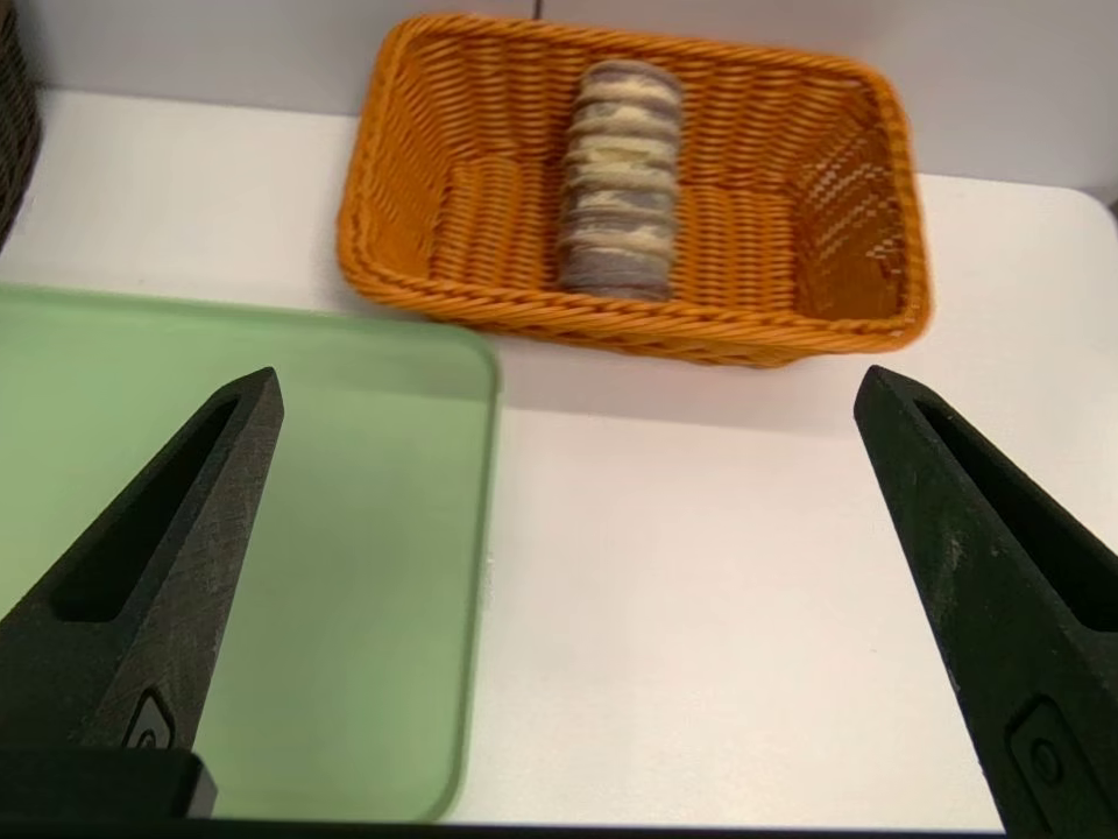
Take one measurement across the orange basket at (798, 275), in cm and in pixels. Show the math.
Real span ≈ 29.5 cm
Edge pixels: (352, 160), (919, 226)
Span in the image = sqrt((919 - 352)^2 + (226 - 160)^2) = 571 px
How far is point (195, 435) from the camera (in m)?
0.10
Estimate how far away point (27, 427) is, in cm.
41.3
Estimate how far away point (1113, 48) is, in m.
0.43
